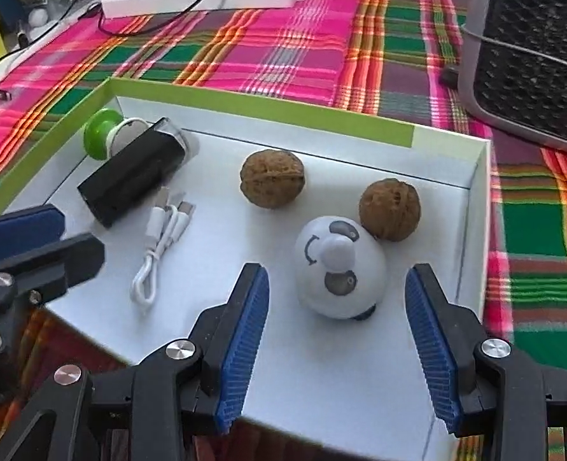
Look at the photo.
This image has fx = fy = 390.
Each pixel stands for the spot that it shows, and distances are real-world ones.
- Calculate the distance from the spot at [183, 181] to the spot at [502, 146].
- About 19.2cm
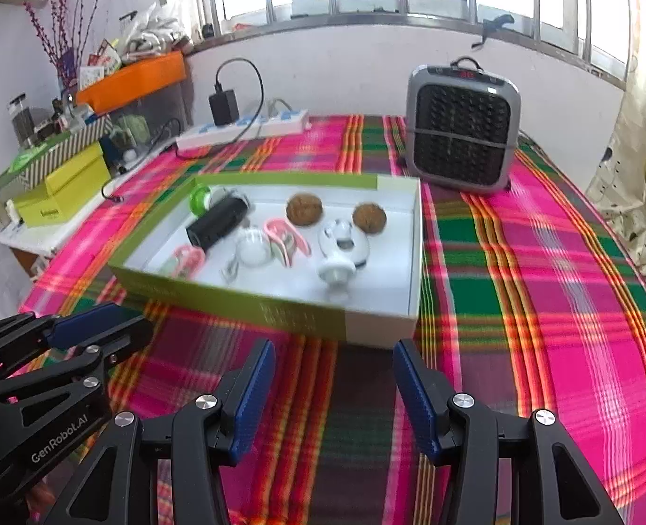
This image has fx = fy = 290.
- Calculate the distance from the spot at [400, 185] to the spot at [523, 262].
- About 12.7cm
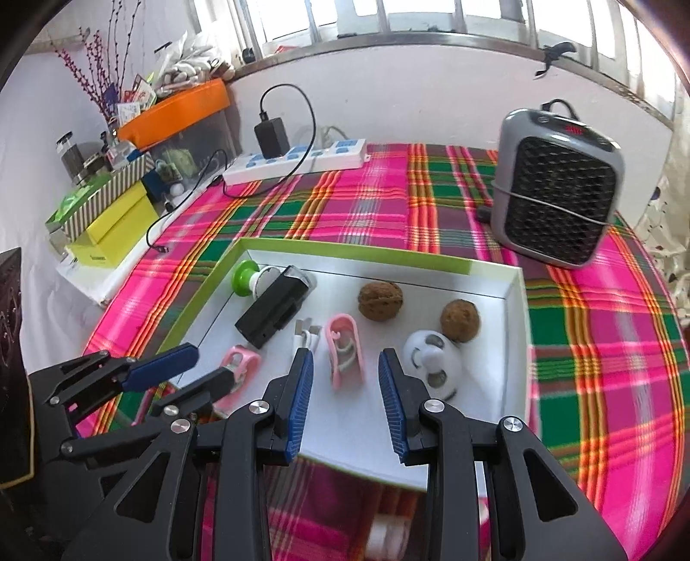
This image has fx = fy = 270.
- Calculate the distance from the spot at [559, 228] to the spot at [225, 176].
- About 49.0cm
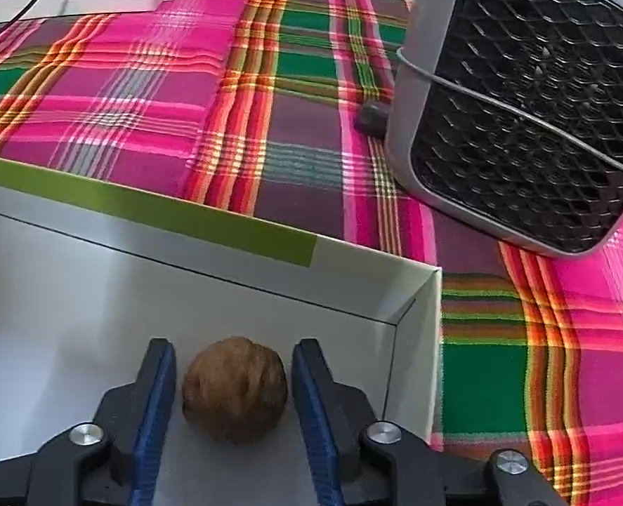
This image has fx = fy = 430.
- Calculate the distance from the spot at [319, 99] to the spot at [320, 160].
- About 5.0cm
